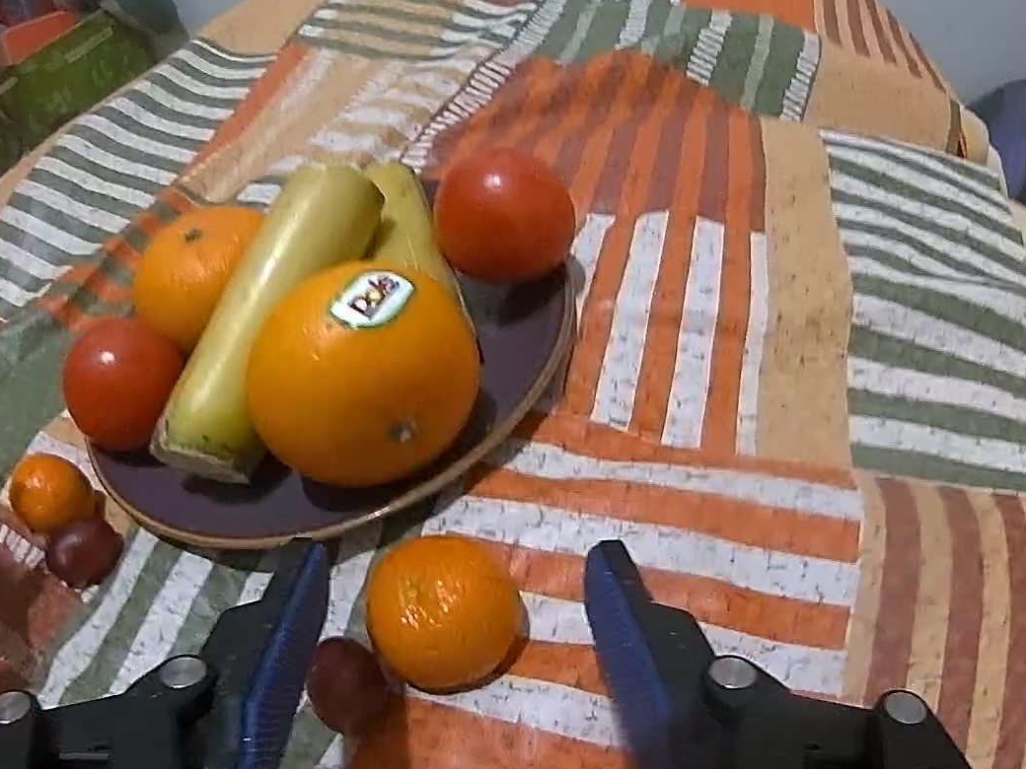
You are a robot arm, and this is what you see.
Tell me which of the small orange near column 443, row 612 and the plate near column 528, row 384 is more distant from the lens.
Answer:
plate
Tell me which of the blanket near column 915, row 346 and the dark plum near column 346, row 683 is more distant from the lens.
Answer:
blanket
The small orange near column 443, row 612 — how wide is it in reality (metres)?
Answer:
0.036
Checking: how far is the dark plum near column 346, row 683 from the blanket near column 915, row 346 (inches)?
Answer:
8.7
